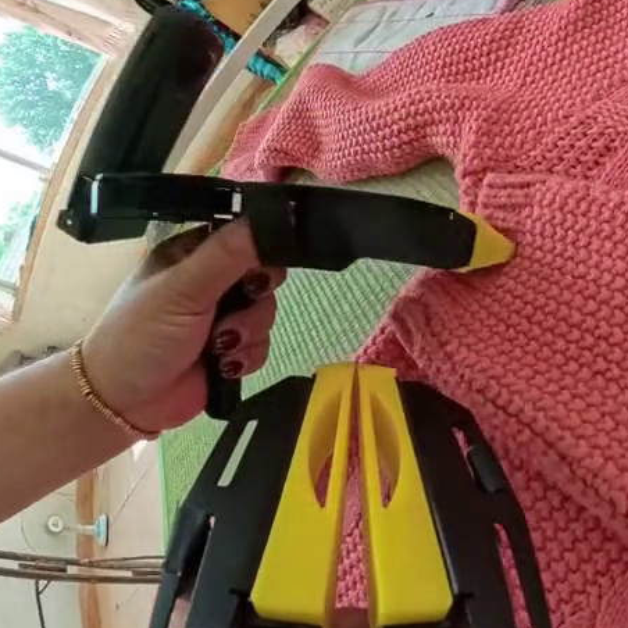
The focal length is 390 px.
point x=72, y=270 compared to point x=500, y=324, nearer: point x=500, y=324
point x=500, y=324–point x=463, y=379 distance: 0.034 m
further back: point x=214, y=271 or point x=463, y=379: point x=463, y=379
depth of point x=129, y=352: 0.154 m
point x=466, y=291 depth estimate: 0.199 m
point x=463, y=375 depth value: 0.176 m
